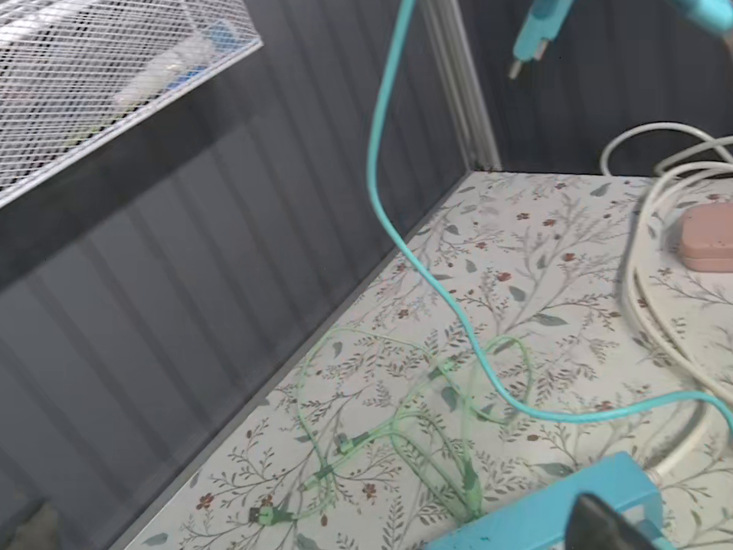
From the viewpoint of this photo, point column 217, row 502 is 21.1 inches away.
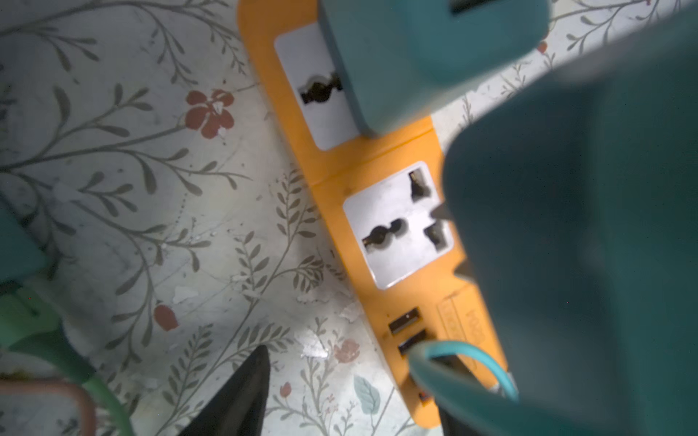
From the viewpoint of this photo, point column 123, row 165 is 3.6 inches away.
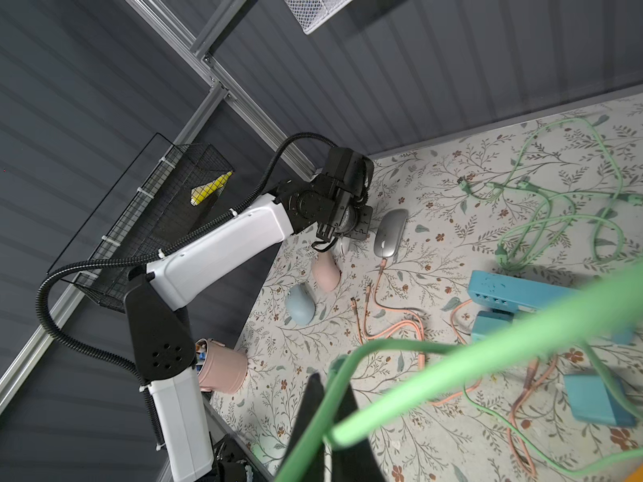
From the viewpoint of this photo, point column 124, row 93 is 25.2 inches away.
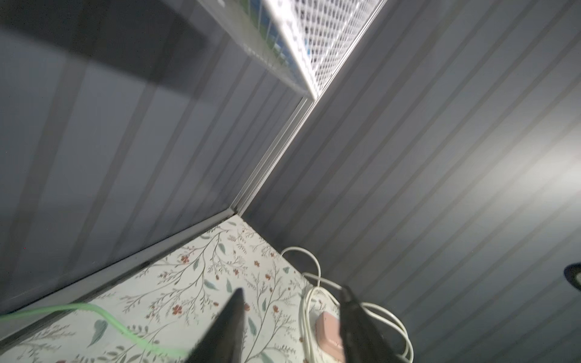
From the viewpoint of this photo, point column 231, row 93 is 11.8 inches away.
